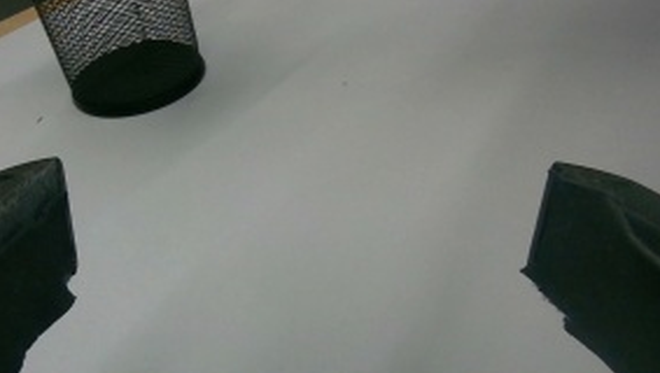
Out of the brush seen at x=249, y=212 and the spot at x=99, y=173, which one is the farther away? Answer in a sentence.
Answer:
I can't tell, because I don't see any brush.
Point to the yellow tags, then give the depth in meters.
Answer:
I don't see any yellow tags in this image.
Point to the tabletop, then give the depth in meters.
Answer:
x=355, y=99, 0.274 meters
